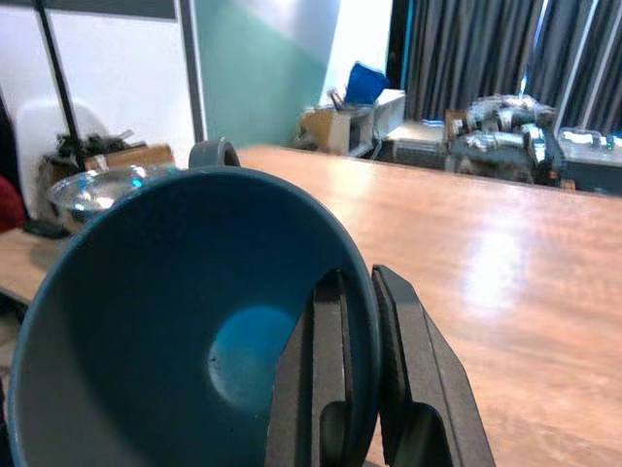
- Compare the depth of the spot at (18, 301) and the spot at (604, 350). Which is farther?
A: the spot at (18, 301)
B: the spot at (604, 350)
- A: the spot at (18, 301)
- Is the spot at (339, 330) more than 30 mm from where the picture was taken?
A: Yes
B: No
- A: Yes
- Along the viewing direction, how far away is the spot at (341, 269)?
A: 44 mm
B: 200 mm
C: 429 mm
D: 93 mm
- D: 93 mm
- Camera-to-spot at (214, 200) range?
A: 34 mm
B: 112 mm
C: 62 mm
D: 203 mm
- B: 112 mm
